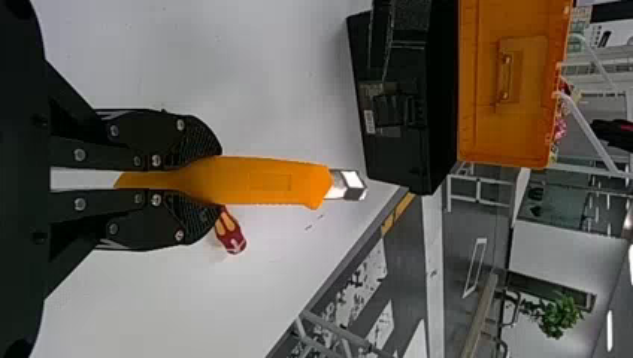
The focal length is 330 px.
Could you figure out which of the surface at (411, 252) and the surface at (541, 182) is farther away? Use a full sentence.
Answer:
From the camera's viewpoint, the farther of the surface at (411, 252) and the surface at (541, 182) is the surface at (541, 182).
Does the surface at (344, 78) fall at a range of less than 200 cm from the camera?
Answer:
yes
what is distance of the surface at (118, 20) to the camera
Answer in centimetres. Use a full sentence.
Answer:
The surface at (118, 20) lies at roughly 30.3 cm from the camera.
what depth is the surface at (302, 81) at
Answer in centimetres. Use a full sentence.
Answer:
The surface at (302, 81) lies at roughly 51.8 cm from the camera.
Can you tell me whether the surface at (396, 97) or the surface at (596, 194) is closer to the camera? Use a full sentence.
Answer:
Looking at the surface at (396, 97) and the surface at (596, 194), what sits nearer the lens is the surface at (396, 97).
How much is the distance from the surface at (344, 78) to the surface at (541, 182) (centimetres)? Use a full sentence.
Answer:
A string stretched from the surface at (344, 78) to the surface at (541, 182) would measure 880.3 cm.
